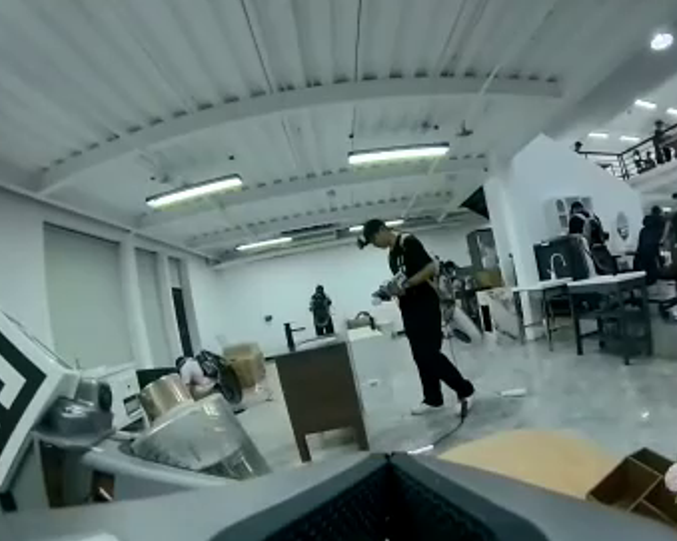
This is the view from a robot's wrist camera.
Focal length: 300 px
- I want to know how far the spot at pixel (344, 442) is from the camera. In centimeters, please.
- about 193.2 cm
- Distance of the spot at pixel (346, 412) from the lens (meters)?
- about 1.746 m
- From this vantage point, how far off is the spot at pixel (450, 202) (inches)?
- about 180.2 in
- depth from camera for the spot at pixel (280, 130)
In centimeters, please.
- about 302.5 cm
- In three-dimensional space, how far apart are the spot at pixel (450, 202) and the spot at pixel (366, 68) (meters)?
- about 2.832 m
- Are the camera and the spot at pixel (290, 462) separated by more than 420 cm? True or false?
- false
